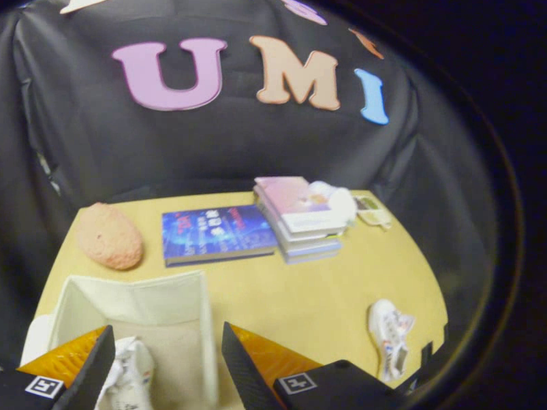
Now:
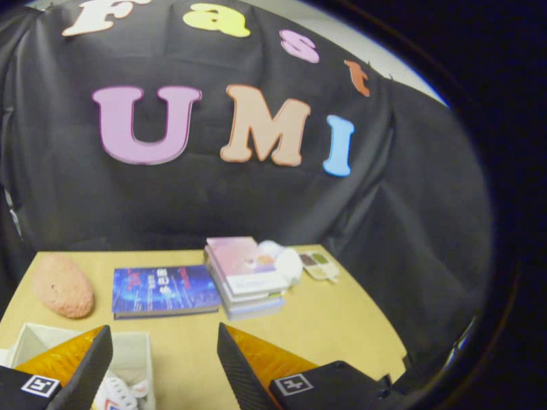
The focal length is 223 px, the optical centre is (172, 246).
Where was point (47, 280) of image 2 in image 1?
[92, 231]
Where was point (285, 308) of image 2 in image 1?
[341, 252]
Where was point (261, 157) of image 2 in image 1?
[299, 100]
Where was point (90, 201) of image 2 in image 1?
[129, 153]
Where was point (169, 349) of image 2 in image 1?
[226, 296]
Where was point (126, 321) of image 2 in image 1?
[178, 268]
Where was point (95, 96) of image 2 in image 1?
[115, 54]
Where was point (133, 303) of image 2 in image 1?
[184, 247]
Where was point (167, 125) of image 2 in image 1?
[198, 72]
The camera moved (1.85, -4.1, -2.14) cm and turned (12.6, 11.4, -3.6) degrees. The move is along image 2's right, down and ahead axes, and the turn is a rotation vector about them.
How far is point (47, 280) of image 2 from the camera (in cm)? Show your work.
Match in image 1: (92, 231)
Lens distortion: too large to triangulate
Depth by eye ~ 45.4 cm
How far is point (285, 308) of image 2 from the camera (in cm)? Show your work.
Match in image 1: (341, 252)
Lens distortion: too large to triangulate
Depth by eye ~ 53.1 cm
